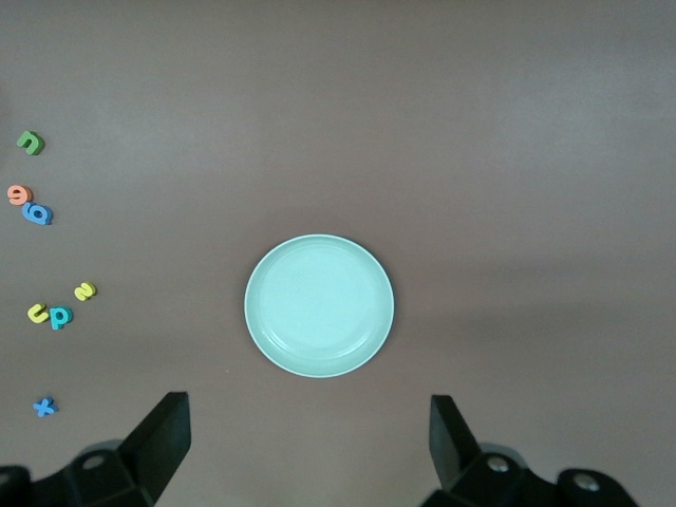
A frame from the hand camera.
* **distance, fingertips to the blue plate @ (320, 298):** 39.8 cm
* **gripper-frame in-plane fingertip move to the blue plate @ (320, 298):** 1.3 cm left, then 4.5 cm down
